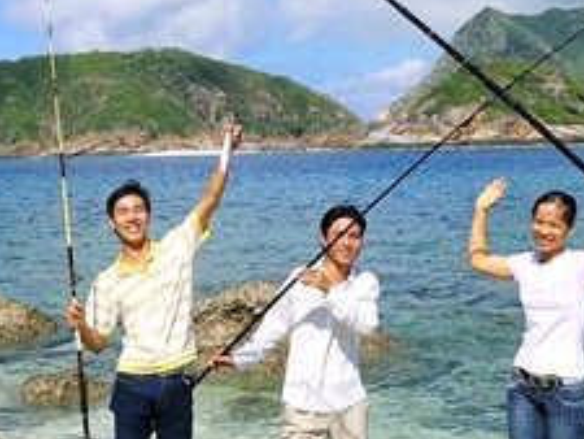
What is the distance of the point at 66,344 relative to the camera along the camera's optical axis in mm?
17502

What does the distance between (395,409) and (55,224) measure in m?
33.8

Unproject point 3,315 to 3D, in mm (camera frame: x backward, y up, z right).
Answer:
(-17968, -1733, -5206)

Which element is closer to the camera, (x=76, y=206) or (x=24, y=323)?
(x=24, y=323)

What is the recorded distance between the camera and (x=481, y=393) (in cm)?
1350

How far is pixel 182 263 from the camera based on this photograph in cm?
718

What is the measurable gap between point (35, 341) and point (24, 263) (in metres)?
12.9

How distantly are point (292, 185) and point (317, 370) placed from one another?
7014cm

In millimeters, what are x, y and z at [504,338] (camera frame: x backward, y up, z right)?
(-17109, -2004, 3571)

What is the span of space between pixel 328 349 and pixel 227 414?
17.3 feet

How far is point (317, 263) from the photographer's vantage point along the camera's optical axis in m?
7.80

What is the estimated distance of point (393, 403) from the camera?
42.8 ft

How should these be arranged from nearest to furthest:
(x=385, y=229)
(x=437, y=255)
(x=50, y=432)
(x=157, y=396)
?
(x=157, y=396), (x=50, y=432), (x=437, y=255), (x=385, y=229)

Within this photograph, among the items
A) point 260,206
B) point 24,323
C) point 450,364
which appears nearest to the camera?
point 450,364

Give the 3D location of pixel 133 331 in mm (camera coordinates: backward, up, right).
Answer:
(-7151, -796, -1134)

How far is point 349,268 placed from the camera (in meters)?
7.68

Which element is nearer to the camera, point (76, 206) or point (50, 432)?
point (50, 432)

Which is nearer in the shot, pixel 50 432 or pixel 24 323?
pixel 50 432

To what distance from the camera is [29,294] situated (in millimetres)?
23659

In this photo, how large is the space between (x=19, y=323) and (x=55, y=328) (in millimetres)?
862

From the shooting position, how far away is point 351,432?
25.5 feet

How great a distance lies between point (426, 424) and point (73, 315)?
6.19 metres

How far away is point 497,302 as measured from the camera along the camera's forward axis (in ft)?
67.7
